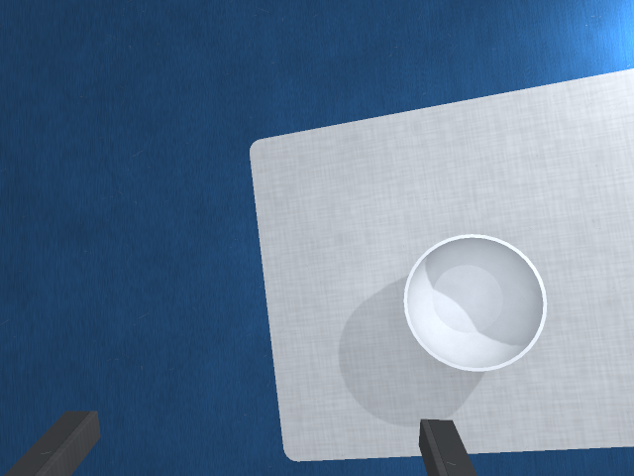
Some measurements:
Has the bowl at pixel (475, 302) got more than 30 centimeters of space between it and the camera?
yes
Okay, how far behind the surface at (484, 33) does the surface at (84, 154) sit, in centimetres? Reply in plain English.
That's about 8.0 centimeters.
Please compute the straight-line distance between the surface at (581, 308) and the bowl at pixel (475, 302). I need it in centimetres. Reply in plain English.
That's roughly 9.5 centimeters.
